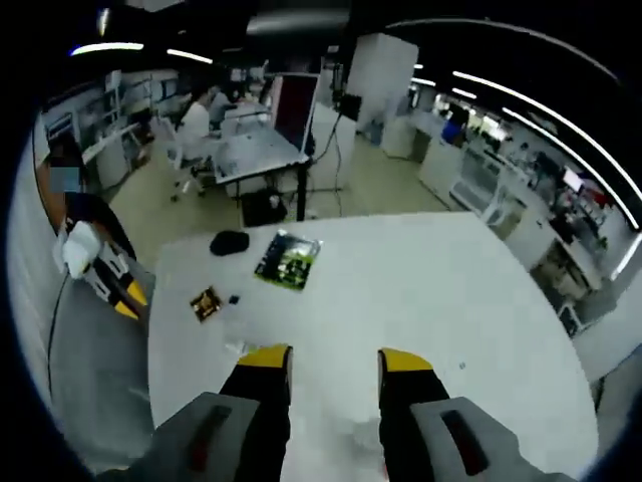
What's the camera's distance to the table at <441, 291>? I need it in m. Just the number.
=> 0.477
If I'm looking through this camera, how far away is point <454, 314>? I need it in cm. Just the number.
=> 43.0
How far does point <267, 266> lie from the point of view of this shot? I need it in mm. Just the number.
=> 449
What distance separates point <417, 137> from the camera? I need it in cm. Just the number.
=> 288.3
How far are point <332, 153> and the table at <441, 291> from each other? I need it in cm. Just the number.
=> 172.1
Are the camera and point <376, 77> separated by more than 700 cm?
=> No.
